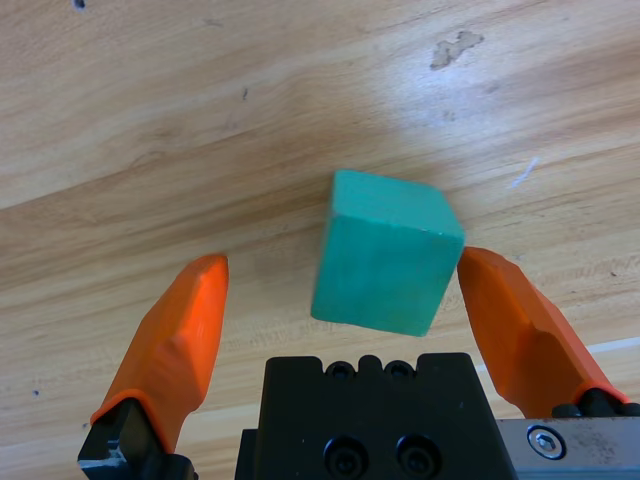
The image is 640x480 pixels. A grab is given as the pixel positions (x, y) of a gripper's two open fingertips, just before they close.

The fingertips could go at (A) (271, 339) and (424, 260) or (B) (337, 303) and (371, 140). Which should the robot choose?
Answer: B

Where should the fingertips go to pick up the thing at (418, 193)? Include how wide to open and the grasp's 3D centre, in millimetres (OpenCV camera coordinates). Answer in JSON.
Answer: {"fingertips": [[294, 279], [468, 176]], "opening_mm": 77, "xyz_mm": [21, -4, 149]}

